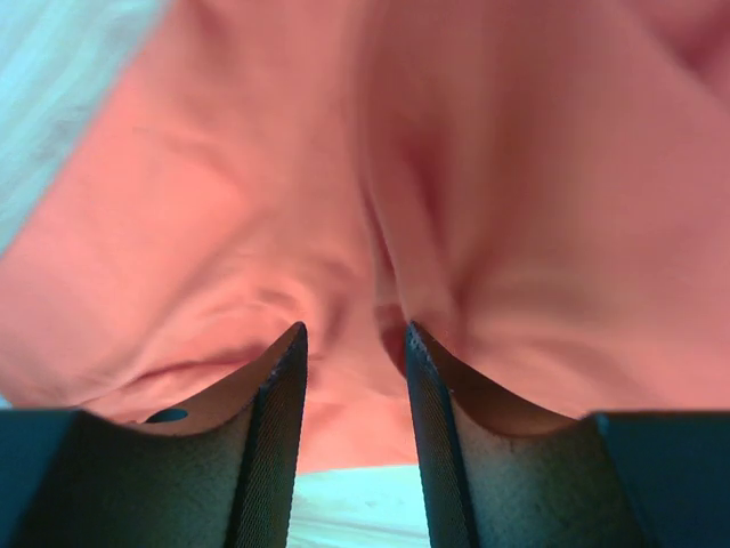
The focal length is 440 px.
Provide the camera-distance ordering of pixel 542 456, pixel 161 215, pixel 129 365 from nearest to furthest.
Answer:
pixel 542 456 → pixel 161 215 → pixel 129 365

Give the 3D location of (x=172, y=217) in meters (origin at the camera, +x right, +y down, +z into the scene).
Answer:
(-0.084, -0.024, 0.197)

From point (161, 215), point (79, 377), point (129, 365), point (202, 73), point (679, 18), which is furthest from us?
point (79, 377)

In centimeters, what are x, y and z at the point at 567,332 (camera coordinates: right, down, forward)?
(6.6, 1.9, 14.1)

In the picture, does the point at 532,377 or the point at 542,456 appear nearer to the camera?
the point at 542,456

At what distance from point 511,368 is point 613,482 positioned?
13.1 cm

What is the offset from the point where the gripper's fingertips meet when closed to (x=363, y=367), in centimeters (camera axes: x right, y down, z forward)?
(0.2, 2.0, 4.0)

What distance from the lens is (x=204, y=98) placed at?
0.487 ft

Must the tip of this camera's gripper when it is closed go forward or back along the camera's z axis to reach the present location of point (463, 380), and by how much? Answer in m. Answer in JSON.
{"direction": "back", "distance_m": 0.056}

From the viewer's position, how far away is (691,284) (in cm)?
11.9

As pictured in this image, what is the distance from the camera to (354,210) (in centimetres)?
14.9

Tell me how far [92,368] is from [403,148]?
1.009 ft

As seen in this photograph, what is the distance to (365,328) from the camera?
0.577 feet

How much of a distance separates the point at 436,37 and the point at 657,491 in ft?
0.359

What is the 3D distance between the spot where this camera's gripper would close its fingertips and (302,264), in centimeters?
3.8

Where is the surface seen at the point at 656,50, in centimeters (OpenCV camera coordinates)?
(6.5, -4.8, 9.5)

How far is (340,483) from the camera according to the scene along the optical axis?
29.5cm

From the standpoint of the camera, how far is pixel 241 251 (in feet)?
0.589

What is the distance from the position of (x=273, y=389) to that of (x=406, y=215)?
0.075 metres

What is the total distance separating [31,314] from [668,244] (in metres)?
0.374

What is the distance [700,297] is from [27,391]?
1.704 feet

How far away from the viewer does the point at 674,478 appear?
3.1cm

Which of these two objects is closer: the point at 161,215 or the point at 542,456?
the point at 542,456

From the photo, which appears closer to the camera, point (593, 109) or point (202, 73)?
point (593, 109)

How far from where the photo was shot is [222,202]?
178 millimetres

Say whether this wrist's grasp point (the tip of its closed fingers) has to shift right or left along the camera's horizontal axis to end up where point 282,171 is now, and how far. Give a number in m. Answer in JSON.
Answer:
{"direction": "left", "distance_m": 0.026}

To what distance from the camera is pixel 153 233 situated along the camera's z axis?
0.684 ft
